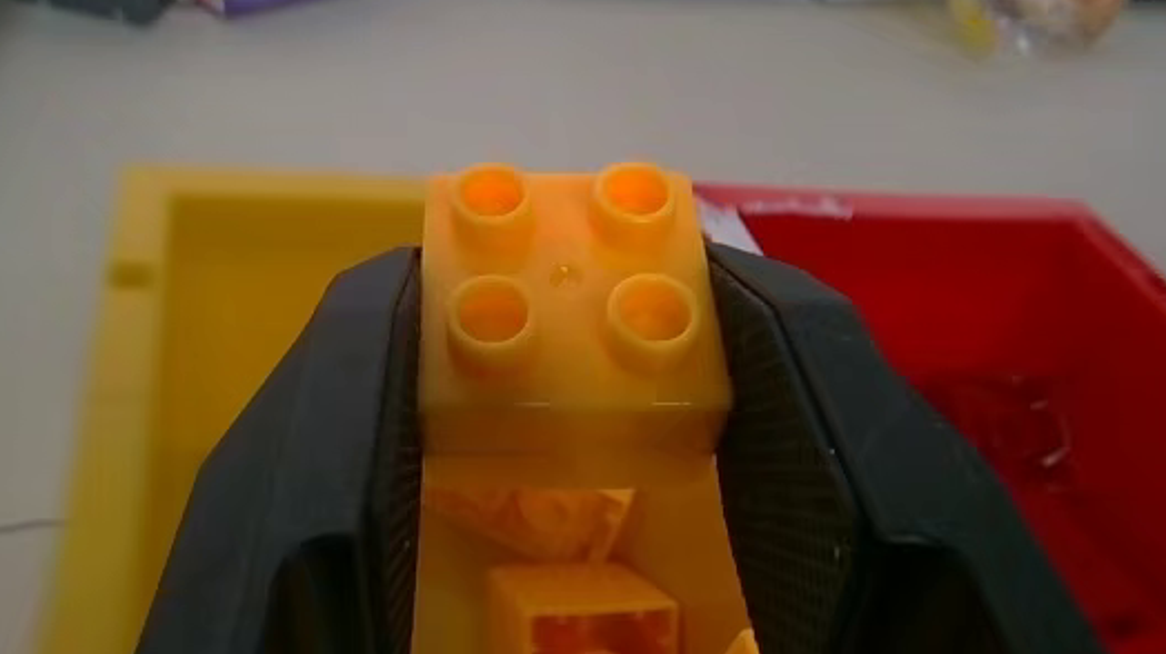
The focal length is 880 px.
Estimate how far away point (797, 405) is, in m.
0.068
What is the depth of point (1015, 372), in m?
0.233
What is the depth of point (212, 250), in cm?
17.6
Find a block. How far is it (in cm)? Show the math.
Location: (584, 637)
Edges: (490, 650), (676, 644)
Size in the image = √((676 − 490)² + (650 − 644)²) = 186 px
Physical size ≈ 3.5 cm
Distance from the camera = focal length × physical size / size in the image = 880 × 3.5 / 186 = 16.6 cm
